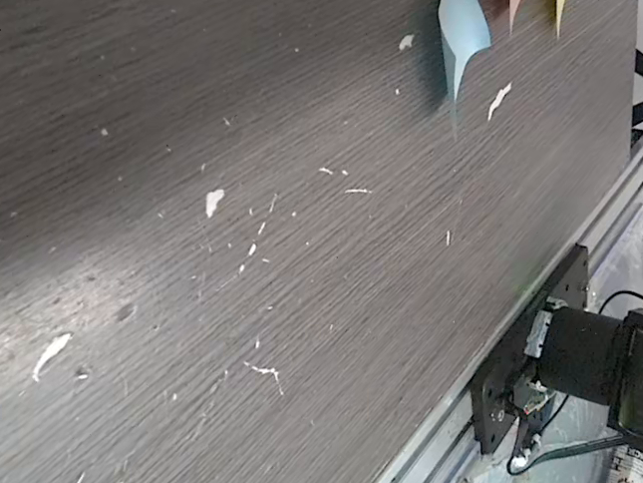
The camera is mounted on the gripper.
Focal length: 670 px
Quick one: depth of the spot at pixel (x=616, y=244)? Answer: It's about 66.6 centimetres away.
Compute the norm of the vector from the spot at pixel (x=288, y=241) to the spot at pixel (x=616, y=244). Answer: Around 49.5 centimetres.
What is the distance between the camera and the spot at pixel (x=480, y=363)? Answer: Close to 45.9 centimetres.
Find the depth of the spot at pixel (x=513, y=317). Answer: Somewhere near 49.6 centimetres.
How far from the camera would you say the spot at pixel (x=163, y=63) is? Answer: The camera is 22.2 centimetres from the spot at pixel (x=163, y=63).
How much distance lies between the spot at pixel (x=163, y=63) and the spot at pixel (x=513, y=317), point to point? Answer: Just about 35.3 centimetres.
